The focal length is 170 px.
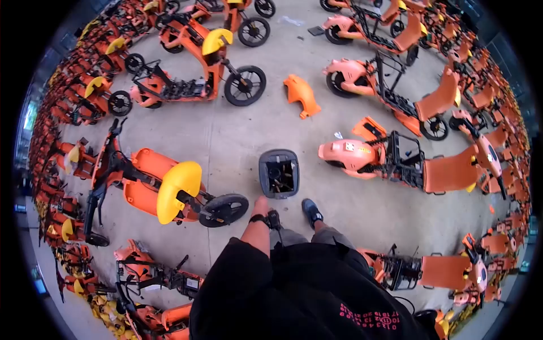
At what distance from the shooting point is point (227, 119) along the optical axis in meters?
1.43

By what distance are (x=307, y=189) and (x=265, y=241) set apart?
98.3 cm

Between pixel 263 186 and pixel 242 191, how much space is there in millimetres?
369

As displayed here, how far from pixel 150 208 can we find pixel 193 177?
247mm

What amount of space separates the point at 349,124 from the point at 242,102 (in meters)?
0.97

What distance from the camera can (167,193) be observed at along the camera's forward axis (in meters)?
0.62

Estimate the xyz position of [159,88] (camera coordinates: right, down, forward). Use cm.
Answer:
(-114.6, -84.1, 121.8)

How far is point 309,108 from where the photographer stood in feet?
4.41

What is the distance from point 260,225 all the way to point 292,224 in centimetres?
82.1

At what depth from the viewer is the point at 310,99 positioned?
1275 millimetres

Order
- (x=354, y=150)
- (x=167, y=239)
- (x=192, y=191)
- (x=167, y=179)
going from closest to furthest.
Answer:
(x=167, y=179), (x=192, y=191), (x=354, y=150), (x=167, y=239)

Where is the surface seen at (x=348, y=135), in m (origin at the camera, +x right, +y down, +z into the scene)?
(0.608, -0.355, 1.408)

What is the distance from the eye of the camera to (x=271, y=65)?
1441 millimetres

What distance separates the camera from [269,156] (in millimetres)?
1052

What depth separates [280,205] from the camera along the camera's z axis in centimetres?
134.6

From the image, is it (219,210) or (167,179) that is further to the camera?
(219,210)

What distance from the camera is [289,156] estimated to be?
1.06 metres

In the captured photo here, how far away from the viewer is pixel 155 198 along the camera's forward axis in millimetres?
609

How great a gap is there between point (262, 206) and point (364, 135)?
92.4 cm

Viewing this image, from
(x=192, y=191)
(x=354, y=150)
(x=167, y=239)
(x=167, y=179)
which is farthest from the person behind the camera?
(x=167, y=239)

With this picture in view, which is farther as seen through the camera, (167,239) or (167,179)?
(167,239)

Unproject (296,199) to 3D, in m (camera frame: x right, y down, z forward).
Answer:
(0.138, 0.186, 1.365)
